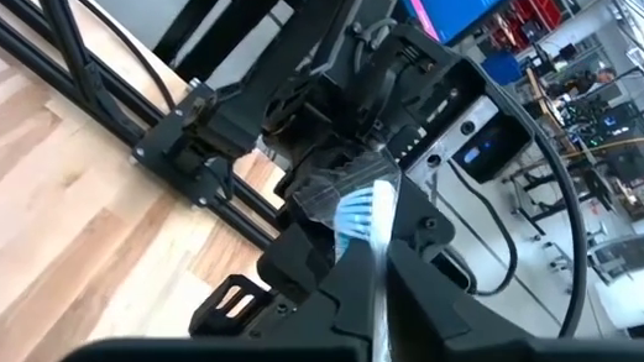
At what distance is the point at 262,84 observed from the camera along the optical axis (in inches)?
19.29

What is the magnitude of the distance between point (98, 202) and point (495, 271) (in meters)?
3.611

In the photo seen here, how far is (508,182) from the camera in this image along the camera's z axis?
497.6 centimetres

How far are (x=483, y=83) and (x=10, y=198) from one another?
1.606ft

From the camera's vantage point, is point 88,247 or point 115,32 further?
point 115,32

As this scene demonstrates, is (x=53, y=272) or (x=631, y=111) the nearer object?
(x=53, y=272)

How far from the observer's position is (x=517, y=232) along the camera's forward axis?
4.407 meters

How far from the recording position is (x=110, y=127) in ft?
1.831

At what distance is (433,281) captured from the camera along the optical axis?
0.255 ft

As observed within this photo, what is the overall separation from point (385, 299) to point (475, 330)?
0.111ft

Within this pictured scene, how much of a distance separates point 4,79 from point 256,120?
0.303 metres

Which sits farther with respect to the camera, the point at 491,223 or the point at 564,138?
the point at 564,138

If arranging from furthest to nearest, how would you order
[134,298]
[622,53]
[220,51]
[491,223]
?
1. [622,53]
2. [491,223]
3. [220,51]
4. [134,298]

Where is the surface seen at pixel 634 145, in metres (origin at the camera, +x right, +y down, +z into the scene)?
(3.269, -0.375, 4.013)

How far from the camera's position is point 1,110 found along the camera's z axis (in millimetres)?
478

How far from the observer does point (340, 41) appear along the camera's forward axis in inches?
13.46

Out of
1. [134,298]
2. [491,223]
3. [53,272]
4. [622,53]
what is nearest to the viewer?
[53,272]

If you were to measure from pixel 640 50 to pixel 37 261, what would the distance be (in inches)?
253.73

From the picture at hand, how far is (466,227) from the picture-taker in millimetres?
3496

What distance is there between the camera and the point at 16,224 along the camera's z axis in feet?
1.428

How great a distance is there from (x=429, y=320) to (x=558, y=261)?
5862 mm

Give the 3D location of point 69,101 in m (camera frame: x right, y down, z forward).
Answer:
(-0.330, -0.104, 0.540)

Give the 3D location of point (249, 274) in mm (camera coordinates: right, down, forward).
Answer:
(-110, 142, 610)
